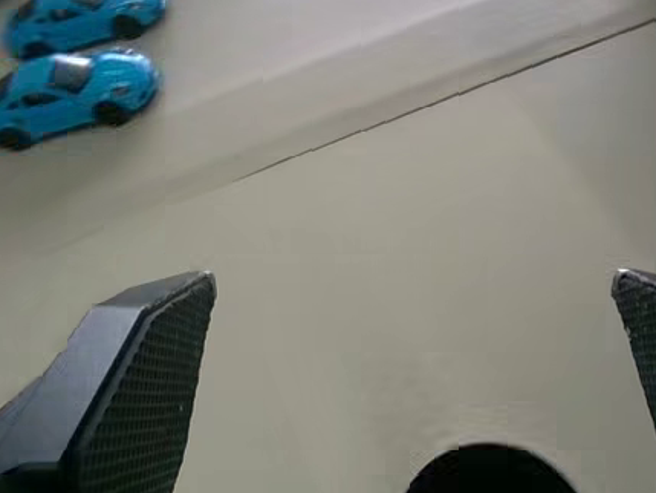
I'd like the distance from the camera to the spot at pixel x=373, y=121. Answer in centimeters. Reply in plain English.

The z-distance from the camera to the spot at pixel x=373, y=121 is 28.9 cm.

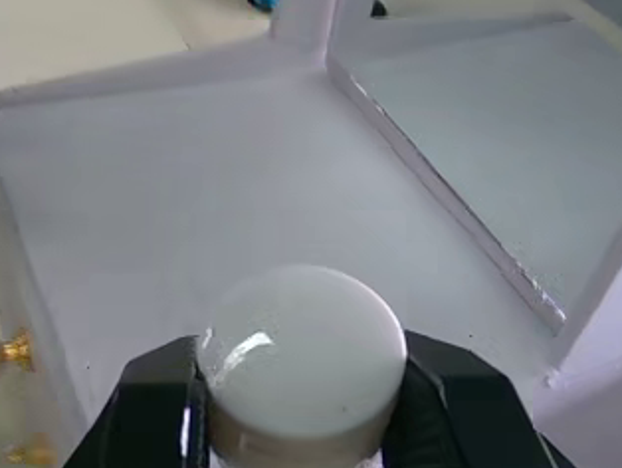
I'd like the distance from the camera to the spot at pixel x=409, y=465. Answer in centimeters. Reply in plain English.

The z-distance from the camera to the spot at pixel x=409, y=465 is 8.2 cm.

